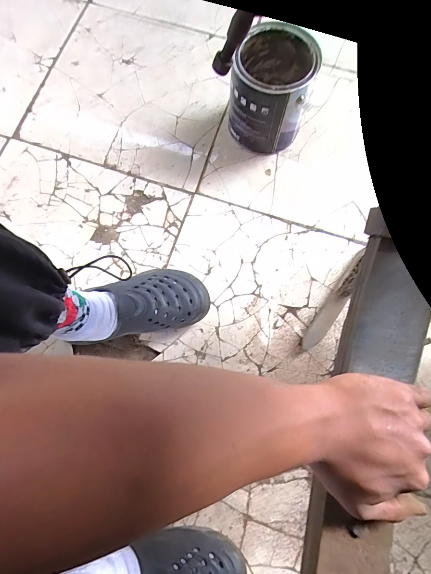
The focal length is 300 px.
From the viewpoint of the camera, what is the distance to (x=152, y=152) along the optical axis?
2.046ft

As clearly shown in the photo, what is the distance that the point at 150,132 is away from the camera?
0.628 metres

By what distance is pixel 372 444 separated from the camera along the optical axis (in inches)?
9.26

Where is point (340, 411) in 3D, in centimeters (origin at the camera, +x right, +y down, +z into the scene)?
(10.1, 10.1, 24.4)

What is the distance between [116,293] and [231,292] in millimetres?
208

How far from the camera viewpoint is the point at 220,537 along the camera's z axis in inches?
18.24

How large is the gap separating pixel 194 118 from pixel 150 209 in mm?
214

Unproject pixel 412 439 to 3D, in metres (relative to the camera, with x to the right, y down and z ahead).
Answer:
(0.153, 0.119, 0.235)

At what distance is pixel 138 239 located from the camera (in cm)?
59.3

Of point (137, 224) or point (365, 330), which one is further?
point (137, 224)

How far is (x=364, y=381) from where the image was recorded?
25.6cm

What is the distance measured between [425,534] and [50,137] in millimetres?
987

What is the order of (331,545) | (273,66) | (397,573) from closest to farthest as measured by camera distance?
(331,545), (397,573), (273,66)

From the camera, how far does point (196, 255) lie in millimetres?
588

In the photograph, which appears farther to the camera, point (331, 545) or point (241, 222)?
point (241, 222)

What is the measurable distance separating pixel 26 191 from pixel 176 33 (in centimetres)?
46.0

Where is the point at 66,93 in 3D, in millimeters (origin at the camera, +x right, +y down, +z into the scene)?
(-304, -396, 617)

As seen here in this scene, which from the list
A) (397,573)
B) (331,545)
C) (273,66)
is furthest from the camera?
(273,66)

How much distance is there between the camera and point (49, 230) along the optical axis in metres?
0.592

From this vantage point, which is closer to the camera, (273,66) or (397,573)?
(397,573)

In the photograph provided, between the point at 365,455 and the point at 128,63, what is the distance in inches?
30.03

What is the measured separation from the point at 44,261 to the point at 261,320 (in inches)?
14.76

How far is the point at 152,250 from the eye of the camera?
1.923ft
